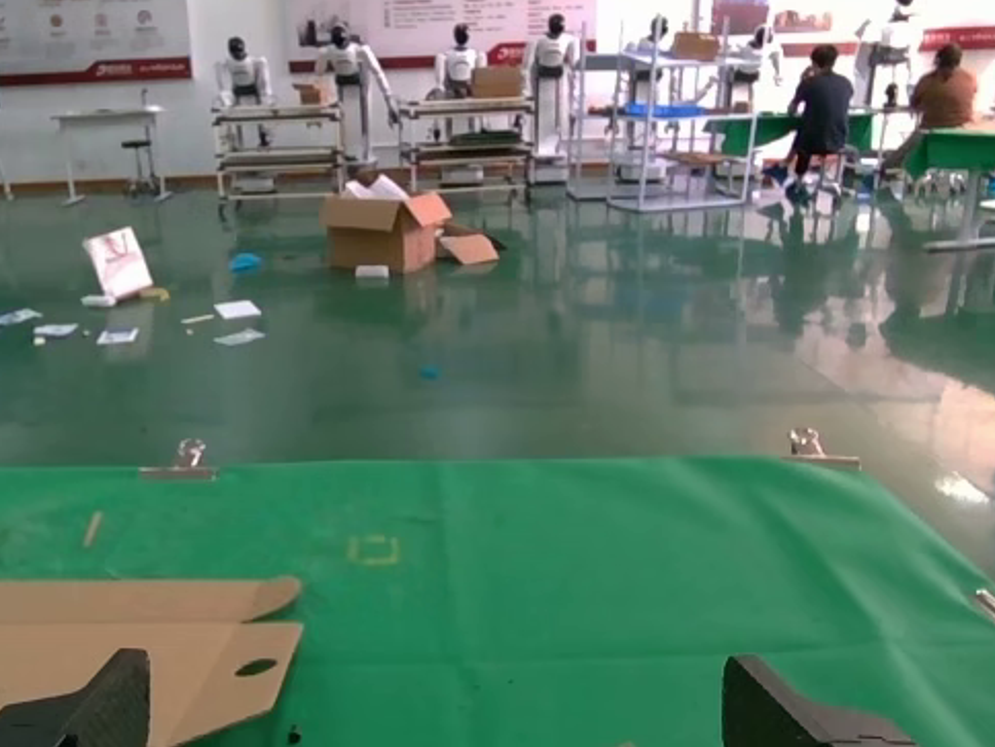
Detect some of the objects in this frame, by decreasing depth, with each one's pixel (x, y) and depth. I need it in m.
- white desk: [146, 116], 7.051 m
- white humanoid robot: [241, 79], 6.951 m
- white humanoid robot: [354, 66], 6.876 m
- white humanoid robot: [549, 60], 6.793 m
- white humanoid robot: [455, 66], 6.706 m
- metal shelf rack: [418, 155], 6.461 m
- metal shelf rack: [229, 161], 6.454 m
- flattened cardboard box: [399, 235], 4.228 m
- white paper bag: [118, 258], 4.025 m

